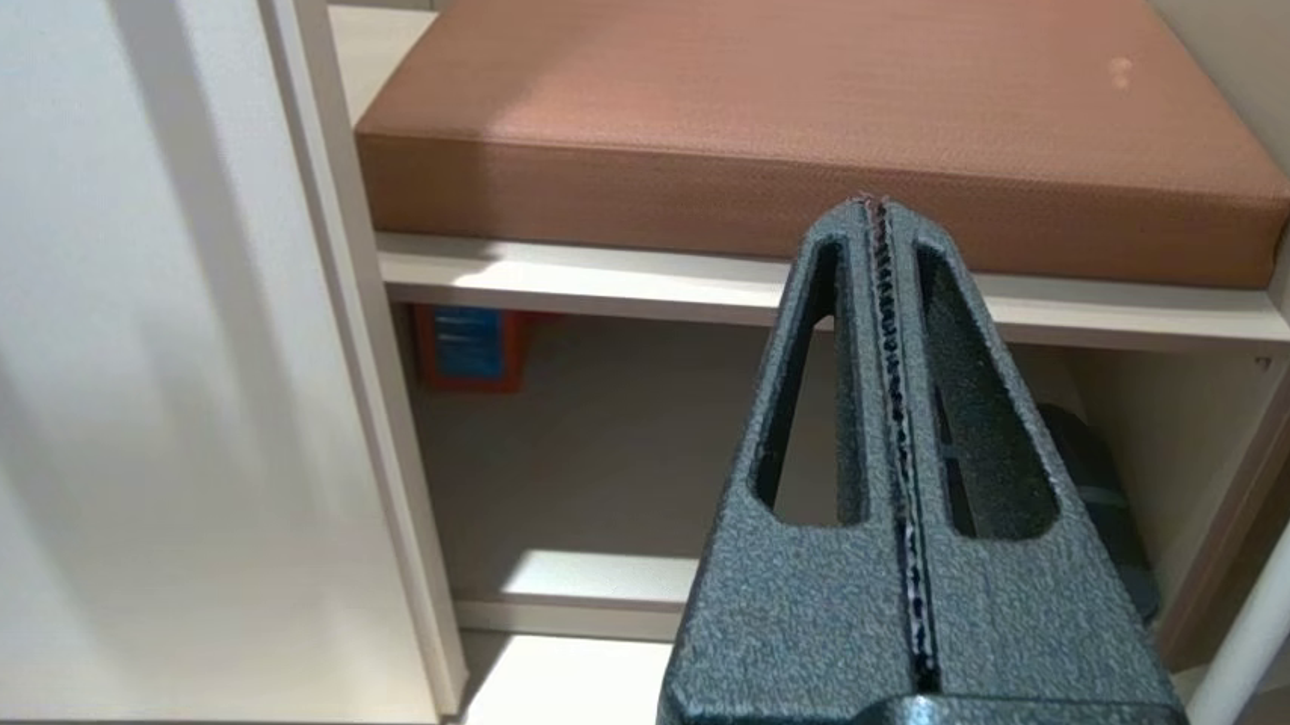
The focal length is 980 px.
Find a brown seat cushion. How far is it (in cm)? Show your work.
Pixel: (656, 94)
Endpoints: (390, 79), (1253, 137)
Apparent span = √((1253 − 390)² + (137 − 79)²) = 865 px
Physical span ≈ 67.8 cm
Distance = focal length × physical span ÷ apparent span = 980 × 67.8 ÷ 865 = 76.8 cm
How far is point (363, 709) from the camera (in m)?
0.845
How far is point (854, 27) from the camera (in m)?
0.895
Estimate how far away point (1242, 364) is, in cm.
78.8
